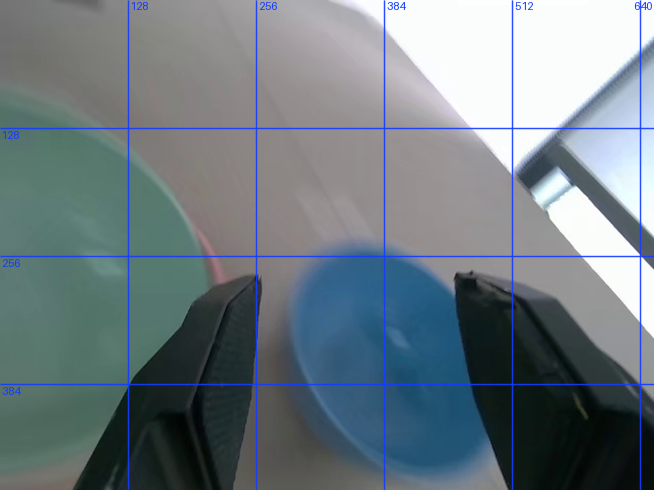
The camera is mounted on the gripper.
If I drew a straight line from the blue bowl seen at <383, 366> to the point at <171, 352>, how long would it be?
21.1 centimetres.

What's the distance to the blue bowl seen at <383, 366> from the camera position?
25.8 centimetres.

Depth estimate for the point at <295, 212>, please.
33.9 centimetres.

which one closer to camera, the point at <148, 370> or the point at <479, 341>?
The point at <148, 370>.

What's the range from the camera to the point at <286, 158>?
37.9 centimetres.

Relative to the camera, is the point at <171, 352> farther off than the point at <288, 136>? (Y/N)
N.

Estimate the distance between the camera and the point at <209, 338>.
6.8 centimetres.

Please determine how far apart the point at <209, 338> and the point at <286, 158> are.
32.5 centimetres.

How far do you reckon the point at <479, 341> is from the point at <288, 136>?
34.8 centimetres.

